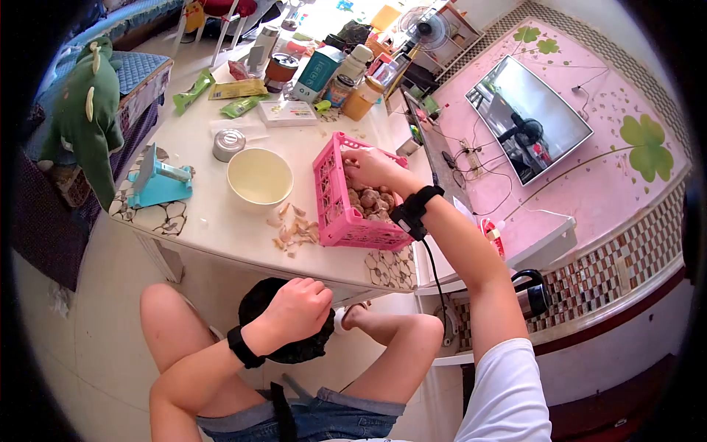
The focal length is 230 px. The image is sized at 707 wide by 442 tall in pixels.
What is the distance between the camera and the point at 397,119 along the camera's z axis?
1.756 meters

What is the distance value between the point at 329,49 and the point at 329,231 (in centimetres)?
55.8

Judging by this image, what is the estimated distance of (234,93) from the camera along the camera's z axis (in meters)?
0.446

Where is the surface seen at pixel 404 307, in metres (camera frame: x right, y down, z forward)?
(0.269, 0.447, 1.192)

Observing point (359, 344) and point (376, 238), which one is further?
point (359, 344)

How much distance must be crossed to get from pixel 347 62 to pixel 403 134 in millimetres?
1083

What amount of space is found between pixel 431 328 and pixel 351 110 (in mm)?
711

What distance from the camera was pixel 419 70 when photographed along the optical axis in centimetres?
220.4

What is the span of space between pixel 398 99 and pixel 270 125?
6.493 feet

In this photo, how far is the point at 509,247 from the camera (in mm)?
1305

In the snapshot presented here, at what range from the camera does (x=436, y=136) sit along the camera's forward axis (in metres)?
1.800

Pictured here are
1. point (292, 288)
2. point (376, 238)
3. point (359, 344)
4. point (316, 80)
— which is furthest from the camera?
point (359, 344)

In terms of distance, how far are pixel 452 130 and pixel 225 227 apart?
2.195 m

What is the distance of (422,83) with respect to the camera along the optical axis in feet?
7.387

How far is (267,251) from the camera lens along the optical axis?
1.215ft

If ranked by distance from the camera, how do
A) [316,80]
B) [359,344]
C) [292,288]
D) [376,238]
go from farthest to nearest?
[359,344], [316,80], [376,238], [292,288]

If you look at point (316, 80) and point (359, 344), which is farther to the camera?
point (359, 344)

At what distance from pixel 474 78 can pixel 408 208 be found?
8.364 ft

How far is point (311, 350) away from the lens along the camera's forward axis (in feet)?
1.668

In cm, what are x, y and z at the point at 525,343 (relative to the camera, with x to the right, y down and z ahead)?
(18.8, 12.9, 17.3)

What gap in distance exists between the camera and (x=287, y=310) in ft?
0.897

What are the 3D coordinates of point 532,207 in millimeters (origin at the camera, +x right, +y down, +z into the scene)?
(1161, -136, 1157)
